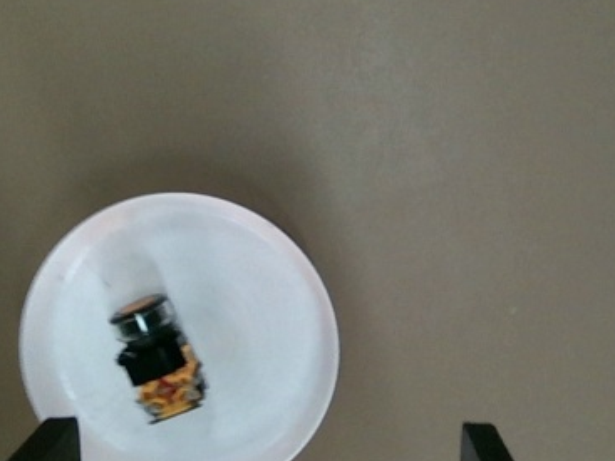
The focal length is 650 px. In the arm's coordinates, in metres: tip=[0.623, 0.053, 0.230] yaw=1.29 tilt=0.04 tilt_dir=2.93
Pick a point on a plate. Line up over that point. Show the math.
Plate: at (282, 284)
Where the gripper would land: (298, 278)
Gap right in the picture: about -0.010 m
Gap up in the picture: about -0.004 m
Picture right, in the arm's axes = (cos(yaw), sin(yaw)) = (cos(1.29), sin(1.29)) = (0.277, 0.961)
Picture up, in the arm's axes = (-sin(yaw), cos(yaw)) = (-0.961, 0.277)
Move = gap right * picture right + gap up * picture up = -0.010 * (0.277, 0.961) + (-0.004) * (-0.961, 0.277) = (0.001, -0.011) m
Target = tip + move = (0.623, 0.053) + (0.001, -0.011) = (0.624, 0.042) m
Distance to move = sqrt(0.001^2 + (-0.011)^2) = 0.011 m
Already lined up (within 0.02 m)? 0.011 < 0.02, so yes
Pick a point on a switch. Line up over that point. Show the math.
Switch: at (156, 359)
Where the gripper would land: (298, 278)
Gap right in the picture: about -0.080 m
Gap up in the picture: about -0.042 m
Picture right, in the arm's axes = (cos(yaw), sin(yaw)) = (cos(1.29), sin(1.29)) = (0.277, 0.961)
Picture up, in the arm's axes = (-sin(yaw), cos(yaw)) = (-0.961, 0.277)
Move = gap right * picture right + gap up * picture up = -0.080 * (0.277, 0.961) + (-0.042) * (-0.961, 0.277) = (0.018, -0.089) m
Target = tip + move = (0.623, 0.053) + (0.018, -0.089) = (0.641, -0.036) m
Distance to move = sqrt(0.018^2 + (-0.089)^2) = 0.091 m
Already lined up (within 0.02 m)? 0.091 >= 0.02, so no
